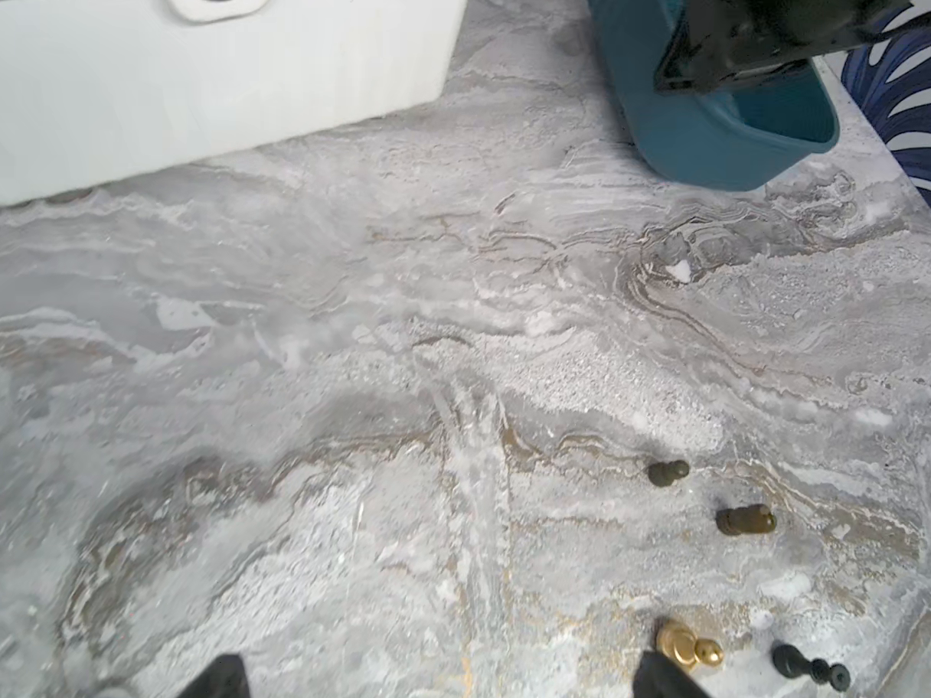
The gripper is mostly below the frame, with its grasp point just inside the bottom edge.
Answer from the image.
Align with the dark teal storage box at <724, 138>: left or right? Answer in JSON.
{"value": "right"}

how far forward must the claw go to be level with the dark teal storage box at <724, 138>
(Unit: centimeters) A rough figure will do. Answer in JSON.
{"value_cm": 32}

